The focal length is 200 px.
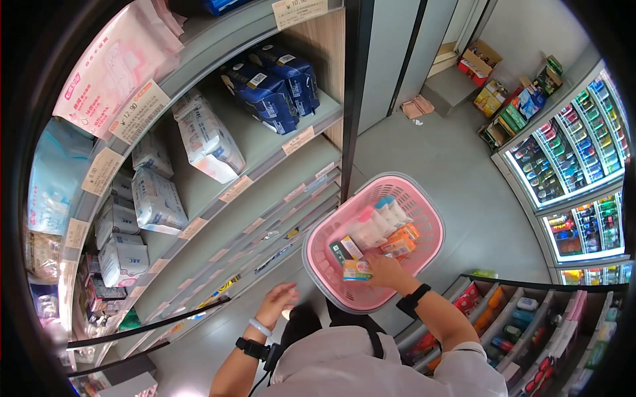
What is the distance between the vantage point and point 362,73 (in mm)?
210

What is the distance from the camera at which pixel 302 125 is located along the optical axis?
29.8 centimetres

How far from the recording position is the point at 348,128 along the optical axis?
0.345 meters

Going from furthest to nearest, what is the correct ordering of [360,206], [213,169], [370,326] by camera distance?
1. [360,206]
2. [370,326]
3. [213,169]

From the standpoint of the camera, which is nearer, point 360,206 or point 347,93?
point 347,93

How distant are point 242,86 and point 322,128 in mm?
143

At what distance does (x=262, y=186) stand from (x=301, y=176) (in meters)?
0.088

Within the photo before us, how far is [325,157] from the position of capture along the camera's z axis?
1.509ft

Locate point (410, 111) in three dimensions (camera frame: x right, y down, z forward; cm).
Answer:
(65.0, -76.8, 140.8)

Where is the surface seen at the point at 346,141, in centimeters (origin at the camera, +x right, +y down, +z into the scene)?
(3.5, -13.0, 38.7)

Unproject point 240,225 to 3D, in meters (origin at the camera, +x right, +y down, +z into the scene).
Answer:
(-0.199, 0.041, 0.424)

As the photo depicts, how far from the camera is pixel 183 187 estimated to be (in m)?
0.299

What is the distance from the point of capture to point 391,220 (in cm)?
71.9

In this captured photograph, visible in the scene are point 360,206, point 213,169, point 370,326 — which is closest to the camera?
point 213,169

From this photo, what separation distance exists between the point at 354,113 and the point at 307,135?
8.2cm

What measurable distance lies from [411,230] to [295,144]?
1.857ft

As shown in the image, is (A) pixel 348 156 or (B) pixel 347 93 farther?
(A) pixel 348 156

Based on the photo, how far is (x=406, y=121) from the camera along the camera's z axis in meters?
1.405

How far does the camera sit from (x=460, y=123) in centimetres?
134.4

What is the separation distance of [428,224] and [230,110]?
2.067 ft

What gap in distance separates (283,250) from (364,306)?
2.215 ft

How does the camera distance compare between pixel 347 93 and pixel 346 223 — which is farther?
pixel 346 223

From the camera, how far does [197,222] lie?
0.277 metres
